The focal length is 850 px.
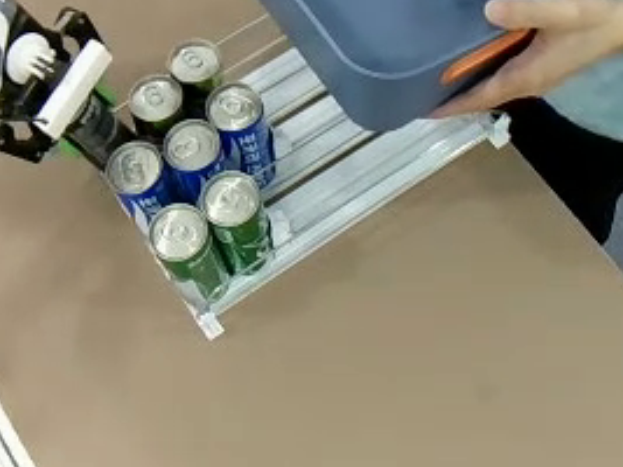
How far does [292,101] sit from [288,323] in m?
0.248

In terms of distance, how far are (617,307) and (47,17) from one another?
74.5 cm

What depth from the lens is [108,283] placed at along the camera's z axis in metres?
0.850

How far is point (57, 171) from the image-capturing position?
90.4cm

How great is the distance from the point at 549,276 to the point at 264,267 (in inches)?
11.21

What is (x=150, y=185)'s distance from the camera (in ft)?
2.386

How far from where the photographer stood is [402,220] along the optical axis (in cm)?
85.0

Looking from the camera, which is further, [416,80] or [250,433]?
[250,433]

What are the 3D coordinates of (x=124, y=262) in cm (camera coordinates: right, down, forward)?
(-19.4, 2.9, 85.7)

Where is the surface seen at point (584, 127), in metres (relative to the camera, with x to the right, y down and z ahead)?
(0.295, -0.118, 0.874)

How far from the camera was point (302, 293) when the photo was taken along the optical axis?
2.723ft

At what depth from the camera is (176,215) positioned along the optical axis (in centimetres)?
71.6

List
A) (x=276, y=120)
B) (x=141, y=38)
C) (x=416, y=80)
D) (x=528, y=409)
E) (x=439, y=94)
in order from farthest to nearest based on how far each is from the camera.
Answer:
(x=141, y=38) > (x=276, y=120) > (x=528, y=409) > (x=439, y=94) > (x=416, y=80)

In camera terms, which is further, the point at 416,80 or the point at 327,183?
the point at 327,183

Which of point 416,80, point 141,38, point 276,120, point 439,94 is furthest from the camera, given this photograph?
point 141,38

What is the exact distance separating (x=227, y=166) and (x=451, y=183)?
238 millimetres

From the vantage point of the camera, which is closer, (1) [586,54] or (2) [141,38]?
(1) [586,54]

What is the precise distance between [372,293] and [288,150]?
18.0cm

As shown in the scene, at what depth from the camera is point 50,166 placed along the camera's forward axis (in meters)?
0.907

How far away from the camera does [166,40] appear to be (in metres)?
0.958

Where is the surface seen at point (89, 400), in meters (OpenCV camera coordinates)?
(-0.224, 0.162, 0.806)

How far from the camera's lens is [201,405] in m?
0.796

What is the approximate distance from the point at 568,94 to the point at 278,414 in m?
0.432
